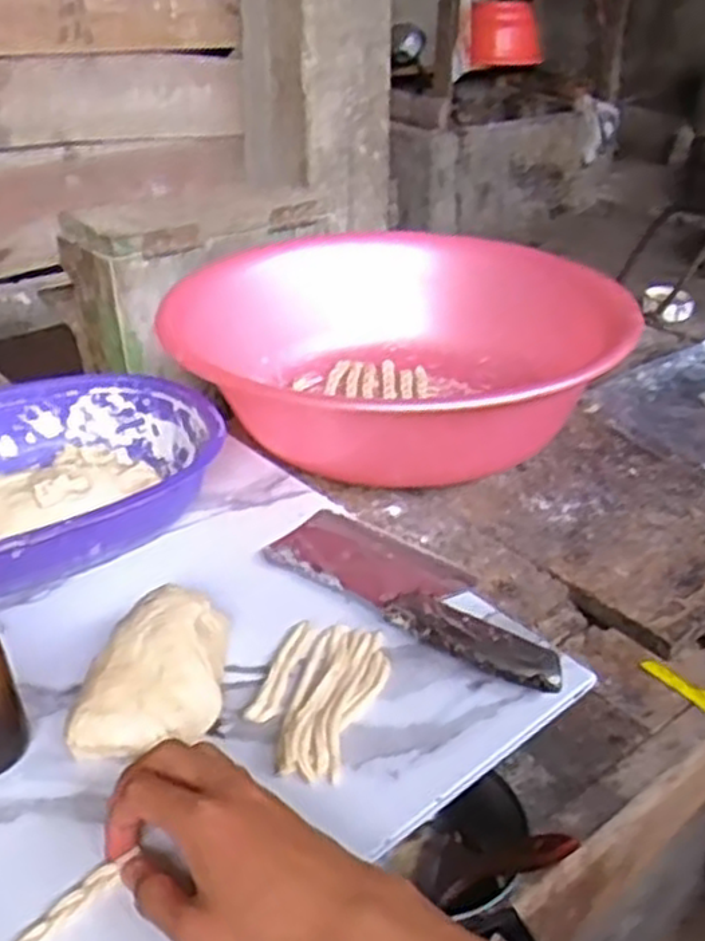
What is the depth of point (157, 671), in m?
0.507
